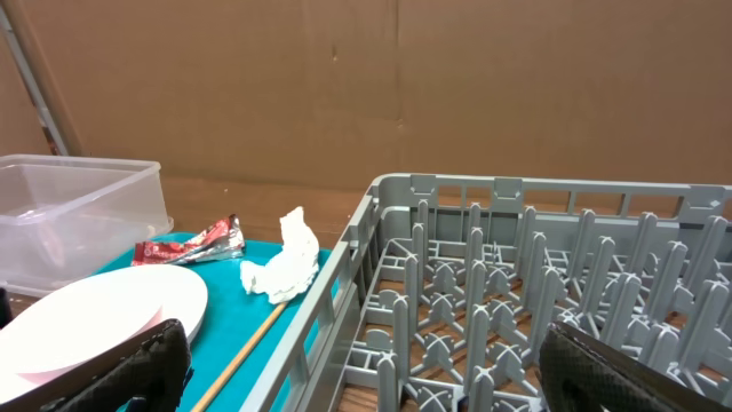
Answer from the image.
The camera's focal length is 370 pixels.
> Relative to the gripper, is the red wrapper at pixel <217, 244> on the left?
yes
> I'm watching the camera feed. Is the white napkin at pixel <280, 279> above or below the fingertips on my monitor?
above
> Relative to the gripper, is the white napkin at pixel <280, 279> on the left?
yes
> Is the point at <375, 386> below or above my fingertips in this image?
below
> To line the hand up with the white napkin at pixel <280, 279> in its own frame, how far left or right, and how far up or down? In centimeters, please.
8.8 cm to the left, 16.4 cm down
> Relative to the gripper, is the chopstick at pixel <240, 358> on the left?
yes
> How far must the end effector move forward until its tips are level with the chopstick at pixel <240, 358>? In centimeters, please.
16.3 cm
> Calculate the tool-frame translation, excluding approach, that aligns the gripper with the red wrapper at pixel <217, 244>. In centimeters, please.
18.4 cm to the left, 16.8 cm down
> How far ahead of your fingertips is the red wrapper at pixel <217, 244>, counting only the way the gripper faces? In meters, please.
0.330 m
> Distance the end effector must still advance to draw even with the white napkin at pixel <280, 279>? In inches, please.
9.9 in
